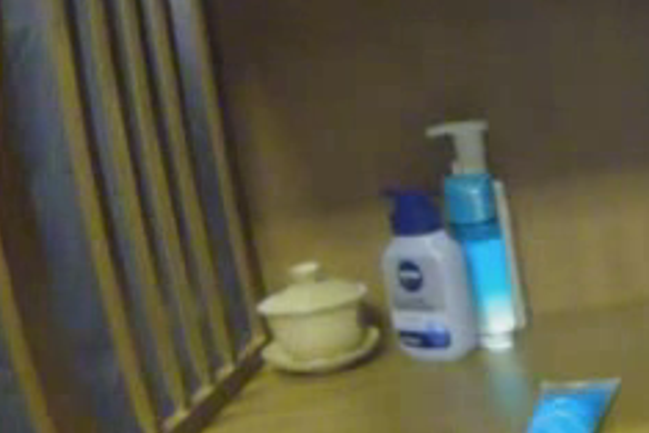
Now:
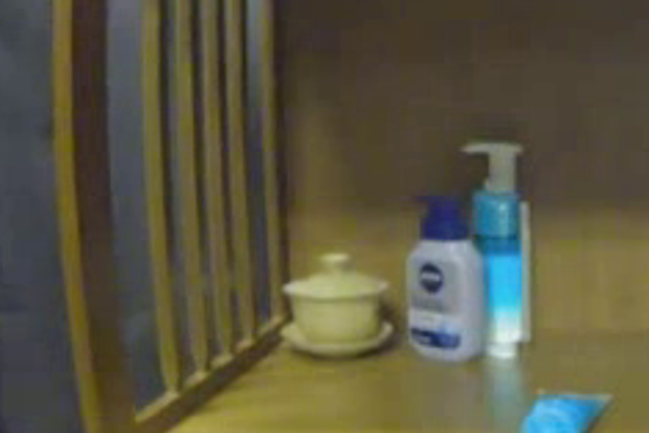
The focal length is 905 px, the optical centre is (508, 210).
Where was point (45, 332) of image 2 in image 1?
[26, 380]
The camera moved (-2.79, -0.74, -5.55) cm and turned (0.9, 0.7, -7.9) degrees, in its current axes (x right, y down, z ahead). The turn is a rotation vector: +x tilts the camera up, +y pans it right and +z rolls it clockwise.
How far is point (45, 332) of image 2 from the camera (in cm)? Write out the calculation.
Match in image 1: (26, 380)
Lens distortion: too large to triangulate
Estimated depth ≈ 76.6 cm
